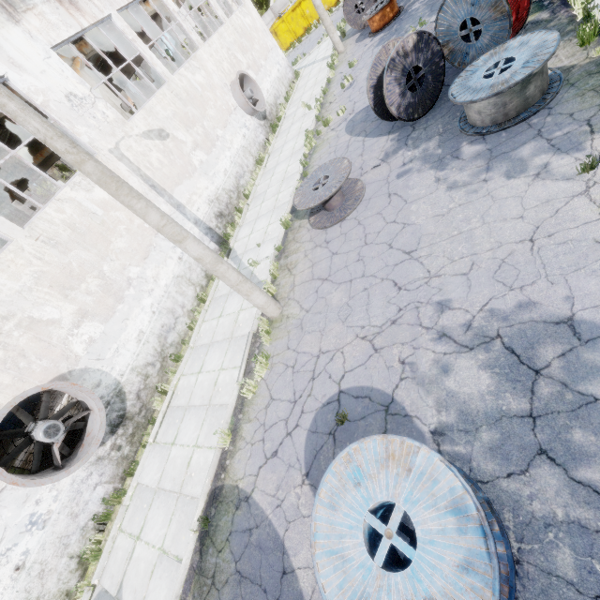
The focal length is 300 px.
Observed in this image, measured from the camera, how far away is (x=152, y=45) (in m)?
23.3

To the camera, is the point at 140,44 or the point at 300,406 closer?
the point at 300,406

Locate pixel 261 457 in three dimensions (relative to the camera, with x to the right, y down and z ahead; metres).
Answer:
(-0.78, 3.17, 6.02)

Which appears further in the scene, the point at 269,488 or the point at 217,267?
the point at 217,267

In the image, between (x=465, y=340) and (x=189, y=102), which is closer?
(x=465, y=340)

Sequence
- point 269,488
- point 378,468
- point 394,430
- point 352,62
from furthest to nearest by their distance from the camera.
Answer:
point 352,62 → point 269,488 → point 394,430 → point 378,468

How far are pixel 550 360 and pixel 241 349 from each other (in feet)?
22.0

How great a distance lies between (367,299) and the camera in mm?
6559

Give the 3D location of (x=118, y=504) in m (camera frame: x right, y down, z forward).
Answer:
(-4.75, 5.37, 7.86)

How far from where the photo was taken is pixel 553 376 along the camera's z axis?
12.8 ft

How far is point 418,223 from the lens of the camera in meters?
6.86

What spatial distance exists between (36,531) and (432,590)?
8643 mm

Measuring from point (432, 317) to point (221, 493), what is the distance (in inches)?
215

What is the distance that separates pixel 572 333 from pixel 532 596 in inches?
119

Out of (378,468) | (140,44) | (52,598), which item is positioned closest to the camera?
(378,468)

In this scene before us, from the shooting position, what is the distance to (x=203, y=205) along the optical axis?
42.6 ft

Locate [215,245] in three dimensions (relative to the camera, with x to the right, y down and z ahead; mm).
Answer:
(-3670, -2372, 12977)

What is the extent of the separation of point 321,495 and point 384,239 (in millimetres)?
5510

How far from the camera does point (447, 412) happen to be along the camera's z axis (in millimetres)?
4418

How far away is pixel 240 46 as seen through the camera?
59.5 feet

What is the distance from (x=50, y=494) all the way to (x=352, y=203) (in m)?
10.7

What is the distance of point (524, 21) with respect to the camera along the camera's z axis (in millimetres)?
7816

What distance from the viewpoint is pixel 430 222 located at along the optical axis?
21.8ft
